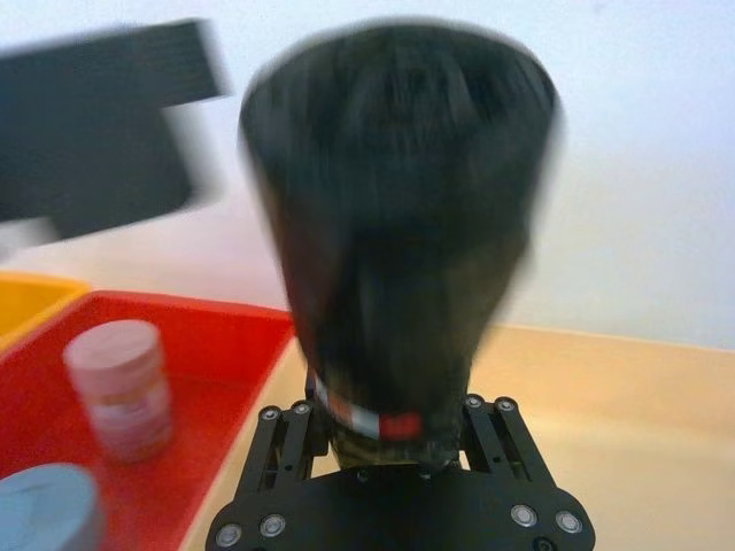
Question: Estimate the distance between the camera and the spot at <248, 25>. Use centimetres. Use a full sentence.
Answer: In camera coordinates, the spot at <248, 25> has a depth of 31.5 cm.

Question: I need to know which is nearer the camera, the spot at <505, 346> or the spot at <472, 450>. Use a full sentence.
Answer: Of the spot at <505, 346> and the spot at <472, 450>, the lower depth value goes to the spot at <472, 450>.

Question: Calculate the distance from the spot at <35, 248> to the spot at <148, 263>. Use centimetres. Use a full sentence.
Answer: The distance from the spot at <35, 248> to the spot at <148, 263> is 11.9 cm.

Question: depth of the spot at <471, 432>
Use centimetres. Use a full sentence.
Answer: Measured from the camera, the spot at <471, 432> is 14.4 cm away.

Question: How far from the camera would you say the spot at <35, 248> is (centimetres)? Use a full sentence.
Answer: The camera sees the spot at <35, 248> at a depth of 43.4 cm.

